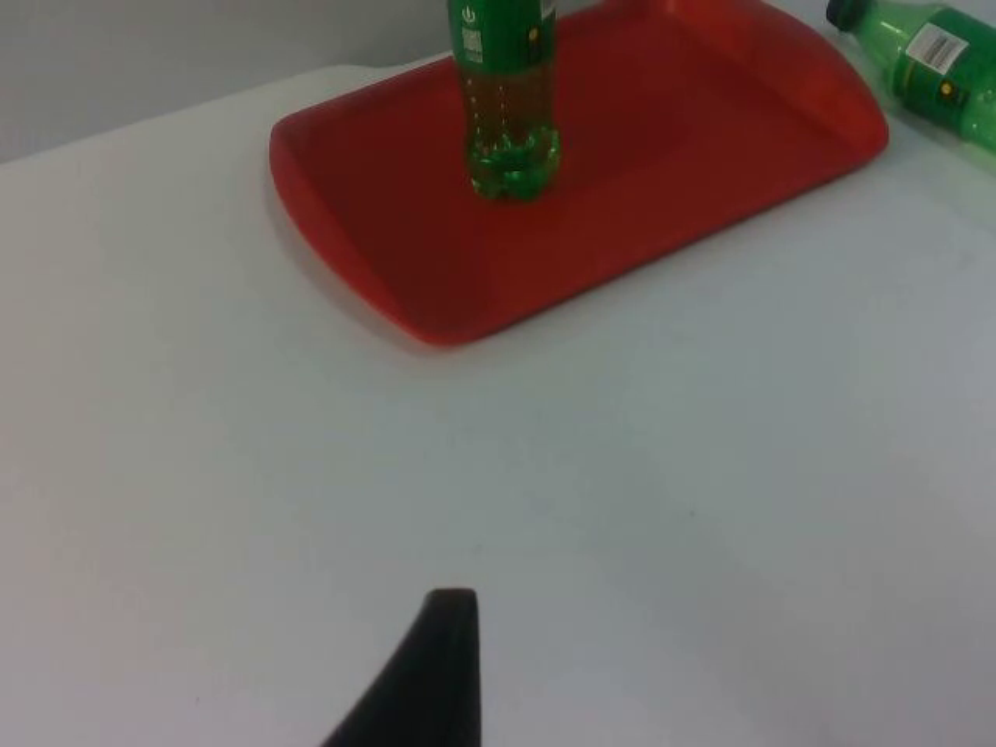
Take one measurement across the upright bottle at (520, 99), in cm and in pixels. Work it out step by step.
Real size ≈ 5.4 cm
Edge pixels: (463, 101), (553, 98)
Apparent size = √((553 − 463)² + (101 − 98)²) = 90 px
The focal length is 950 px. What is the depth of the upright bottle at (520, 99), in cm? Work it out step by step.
Depth = focal length × real size ÷ apparent size = 950 × 5.4 ÷ 90 = 57.0 cm
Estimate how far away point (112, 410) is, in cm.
52.6
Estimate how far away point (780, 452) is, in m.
0.484
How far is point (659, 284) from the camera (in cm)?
56.8
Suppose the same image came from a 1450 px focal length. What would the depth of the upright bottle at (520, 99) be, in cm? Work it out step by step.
Depth = focal length × real size ÷ apparent size = 1450 × 5.4 ÷ 90 = 87.0 cm
